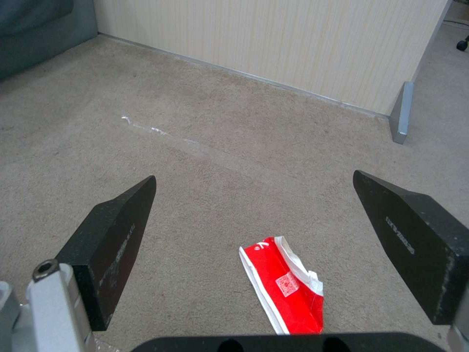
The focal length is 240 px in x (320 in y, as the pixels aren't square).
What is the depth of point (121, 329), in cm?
35.3
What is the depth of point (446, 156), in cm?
77.8
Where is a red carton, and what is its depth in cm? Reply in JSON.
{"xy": [286, 289], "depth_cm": 40.5}
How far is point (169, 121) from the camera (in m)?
0.705
